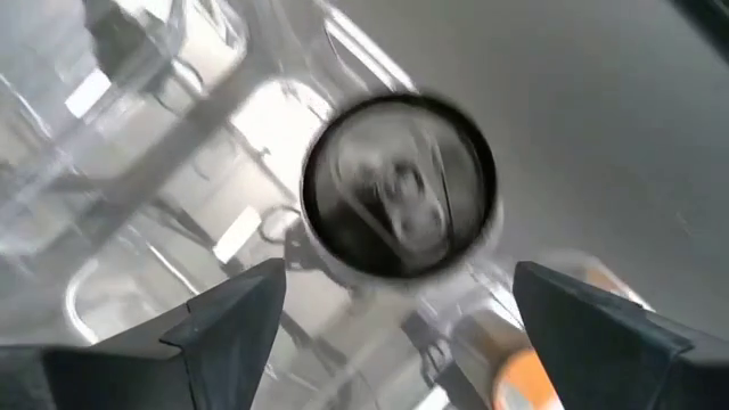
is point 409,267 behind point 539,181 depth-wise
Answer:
No.
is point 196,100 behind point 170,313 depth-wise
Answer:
Yes.
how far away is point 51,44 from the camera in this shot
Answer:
Point 51,44 has a depth from the camera of 25.3 centimetres.
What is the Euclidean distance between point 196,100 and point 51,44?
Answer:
Taking depth into account, point 196,100 and point 51,44 are 10.7 centimetres apart.
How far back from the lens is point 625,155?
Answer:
Seen from the camera, point 625,155 lies at a depth of 27.2 centimetres.
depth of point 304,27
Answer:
The camera is separated from point 304,27 by 26.1 centimetres.
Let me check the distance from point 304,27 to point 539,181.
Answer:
The vector from point 304,27 to point 539,181 has a length of 20.3 centimetres.
